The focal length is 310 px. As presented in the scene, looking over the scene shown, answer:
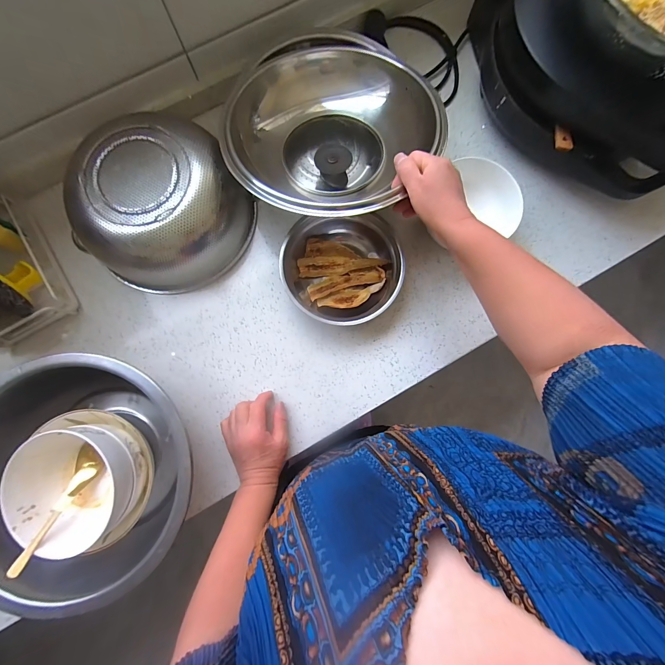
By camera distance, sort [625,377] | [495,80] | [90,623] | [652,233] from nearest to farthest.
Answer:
[625,377], [495,80], [652,233], [90,623]

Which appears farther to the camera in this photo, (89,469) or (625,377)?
(89,469)

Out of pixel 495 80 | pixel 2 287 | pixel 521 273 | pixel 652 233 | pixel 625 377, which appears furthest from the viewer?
pixel 652 233

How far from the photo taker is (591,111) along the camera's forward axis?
17.31 inches

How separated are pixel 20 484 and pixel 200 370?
0.830ft

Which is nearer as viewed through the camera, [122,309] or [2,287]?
[2,287]

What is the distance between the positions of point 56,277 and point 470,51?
2.699 ft

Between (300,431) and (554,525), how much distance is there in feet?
1.154

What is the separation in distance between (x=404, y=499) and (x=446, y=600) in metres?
0.069

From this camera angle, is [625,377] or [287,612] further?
[625,377]

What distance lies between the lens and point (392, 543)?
0.212 m

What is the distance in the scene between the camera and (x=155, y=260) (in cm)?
48.3

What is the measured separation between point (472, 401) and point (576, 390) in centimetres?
106.6

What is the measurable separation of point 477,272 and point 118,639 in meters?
1.917

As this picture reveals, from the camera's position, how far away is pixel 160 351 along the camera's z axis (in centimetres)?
48.9

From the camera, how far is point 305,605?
0.622 ft

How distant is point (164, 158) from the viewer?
424 millimetres

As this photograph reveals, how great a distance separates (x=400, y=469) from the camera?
0.272 m

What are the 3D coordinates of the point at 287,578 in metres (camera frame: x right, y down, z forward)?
(-0.031, 0.171, 0.212)

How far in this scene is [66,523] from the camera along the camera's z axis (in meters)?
0.393

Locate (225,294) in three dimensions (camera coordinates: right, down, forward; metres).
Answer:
(-0.176, -0.062, 0.504)

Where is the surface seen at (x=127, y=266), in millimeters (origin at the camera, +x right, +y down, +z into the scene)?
(-323, -104, 482)

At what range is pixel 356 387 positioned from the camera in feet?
1.603
